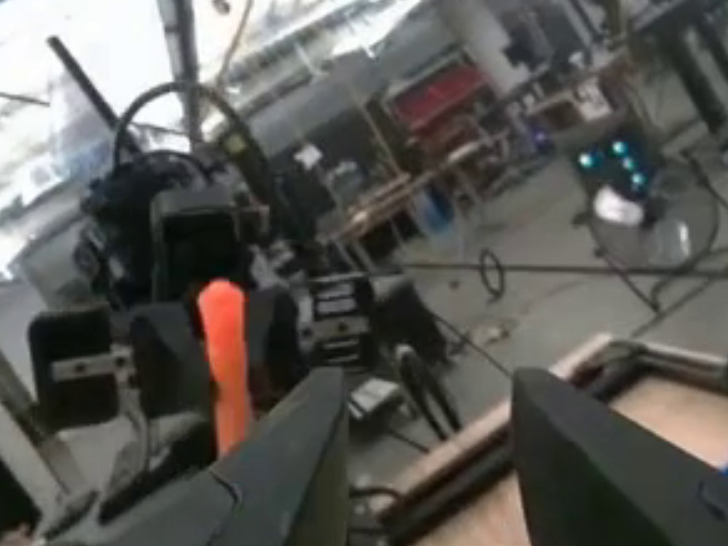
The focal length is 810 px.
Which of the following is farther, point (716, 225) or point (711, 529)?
point (716, 225)

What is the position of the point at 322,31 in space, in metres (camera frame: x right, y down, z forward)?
(-0.228, -1.330, 4.418)

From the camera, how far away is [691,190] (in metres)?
3.505

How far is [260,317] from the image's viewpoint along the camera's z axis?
1.353 feet

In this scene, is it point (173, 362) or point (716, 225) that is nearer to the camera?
point (173, 362)

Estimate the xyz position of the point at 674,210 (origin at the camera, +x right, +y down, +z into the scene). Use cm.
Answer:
(132.6, -26.7, 347.2)

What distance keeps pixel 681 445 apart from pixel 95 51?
4.250 metres

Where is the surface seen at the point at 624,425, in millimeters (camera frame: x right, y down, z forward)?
(27, 16, 86)

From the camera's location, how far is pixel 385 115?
14.857ft

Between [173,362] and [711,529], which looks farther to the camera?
[173,362]

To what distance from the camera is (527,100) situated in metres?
4.554

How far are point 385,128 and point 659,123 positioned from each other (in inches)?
60.19

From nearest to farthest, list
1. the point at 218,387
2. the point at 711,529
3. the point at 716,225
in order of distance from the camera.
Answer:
the point at 711,529
the point at 218,387
the point at 716,225

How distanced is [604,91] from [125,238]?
4.403 metres

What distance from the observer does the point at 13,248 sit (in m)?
4.179

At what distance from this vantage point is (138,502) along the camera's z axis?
4.017 ft

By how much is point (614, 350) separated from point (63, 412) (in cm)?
60.7

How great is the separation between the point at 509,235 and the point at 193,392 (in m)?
4.485

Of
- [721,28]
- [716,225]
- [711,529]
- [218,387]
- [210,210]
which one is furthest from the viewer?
[721,28]

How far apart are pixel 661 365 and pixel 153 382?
537 millimetres

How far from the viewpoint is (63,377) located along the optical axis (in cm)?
41.5

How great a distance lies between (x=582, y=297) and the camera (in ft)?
12.771

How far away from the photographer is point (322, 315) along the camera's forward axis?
45.6cm
